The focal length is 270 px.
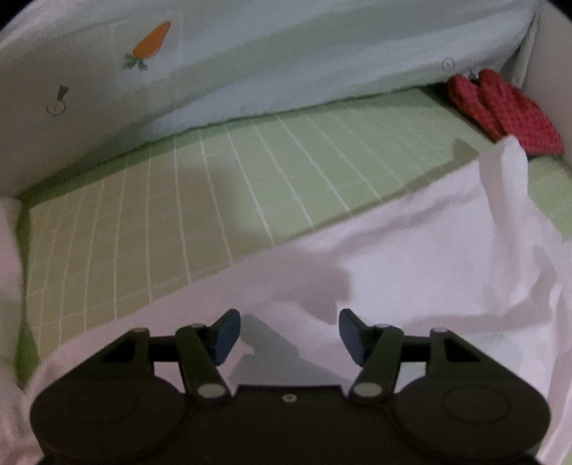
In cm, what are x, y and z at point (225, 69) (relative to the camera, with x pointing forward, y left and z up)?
(26.7, 8.2, 21.8)

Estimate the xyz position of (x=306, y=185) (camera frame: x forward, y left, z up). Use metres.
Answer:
(0.267, -0.014, 0.063)

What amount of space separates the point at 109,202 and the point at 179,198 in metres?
0.108

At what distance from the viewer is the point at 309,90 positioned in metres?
0.333

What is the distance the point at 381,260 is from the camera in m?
0.207

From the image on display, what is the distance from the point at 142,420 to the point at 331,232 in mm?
202

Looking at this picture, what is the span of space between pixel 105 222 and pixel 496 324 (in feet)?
1.349

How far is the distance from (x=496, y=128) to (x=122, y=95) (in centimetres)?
55.3

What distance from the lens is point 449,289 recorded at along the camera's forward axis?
19.2 cm

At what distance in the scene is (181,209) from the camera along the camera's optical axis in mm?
256

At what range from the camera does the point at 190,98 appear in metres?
0.288

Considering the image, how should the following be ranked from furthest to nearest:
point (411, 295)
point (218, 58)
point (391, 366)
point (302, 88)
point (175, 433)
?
point (302, 88) > point (218, 58) > point (411, 295) > point (391, 366) > point (175, 433)

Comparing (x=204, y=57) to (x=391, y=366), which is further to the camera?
(x=204, y=57)

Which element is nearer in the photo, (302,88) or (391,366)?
(391,366)

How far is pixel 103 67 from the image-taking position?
0.193 metres

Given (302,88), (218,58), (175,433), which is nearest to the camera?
(175,433)

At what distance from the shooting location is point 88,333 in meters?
0.175

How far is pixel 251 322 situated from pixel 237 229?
90mm

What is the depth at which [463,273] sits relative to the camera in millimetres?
199

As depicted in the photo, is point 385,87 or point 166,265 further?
point 385,87

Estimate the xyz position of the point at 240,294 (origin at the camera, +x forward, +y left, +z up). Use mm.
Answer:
(197, 39, -36)

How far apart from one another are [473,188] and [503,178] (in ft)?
0.143

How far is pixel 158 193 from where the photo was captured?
0.897 feet
